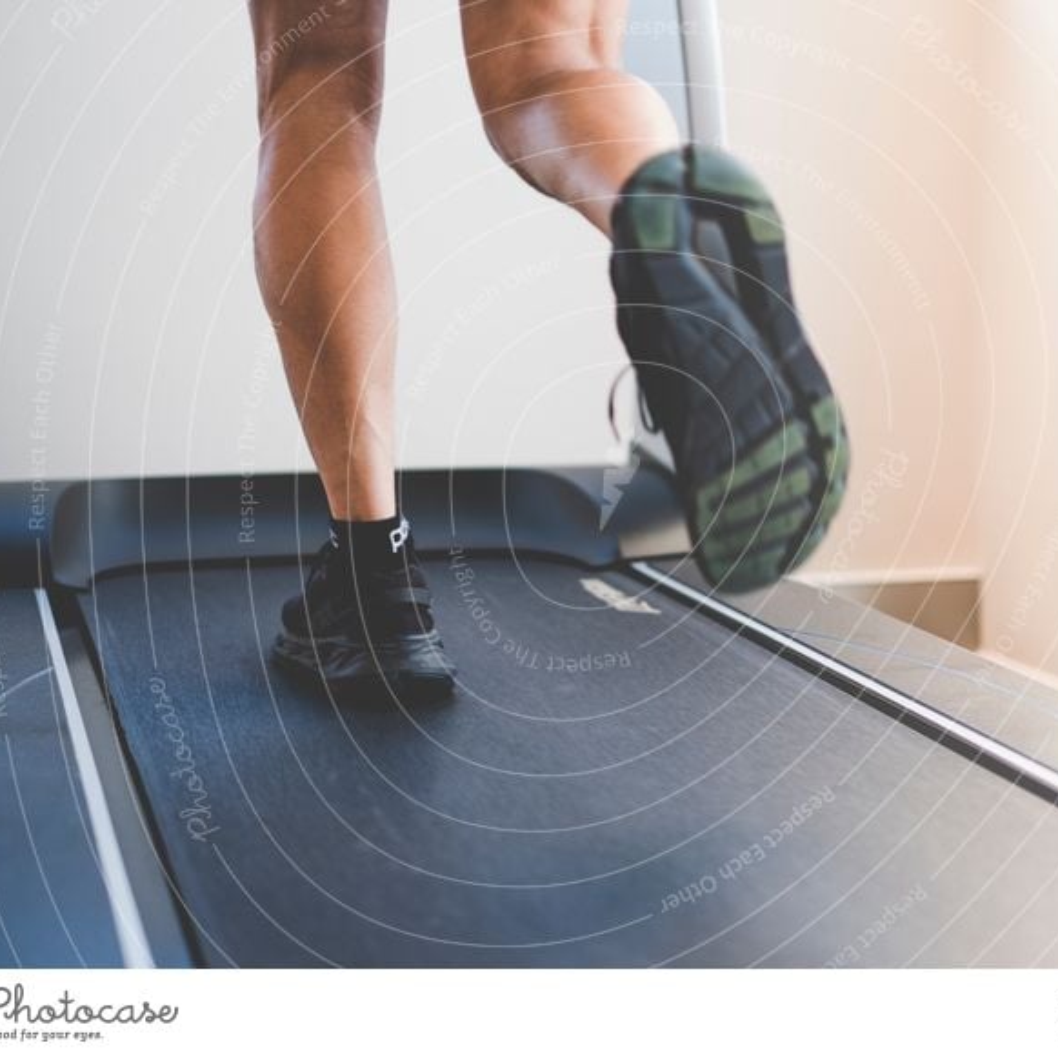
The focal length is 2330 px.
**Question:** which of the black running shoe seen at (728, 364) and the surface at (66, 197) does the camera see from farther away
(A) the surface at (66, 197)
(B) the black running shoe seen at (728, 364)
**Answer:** A

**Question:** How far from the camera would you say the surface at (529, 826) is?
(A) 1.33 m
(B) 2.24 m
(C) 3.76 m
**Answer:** A

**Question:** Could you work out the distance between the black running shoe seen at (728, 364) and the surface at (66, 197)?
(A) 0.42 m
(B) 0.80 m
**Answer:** B

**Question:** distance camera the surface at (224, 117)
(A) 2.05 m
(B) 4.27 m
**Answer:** A

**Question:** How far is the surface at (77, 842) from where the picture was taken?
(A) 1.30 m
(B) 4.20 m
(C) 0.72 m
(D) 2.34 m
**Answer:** A

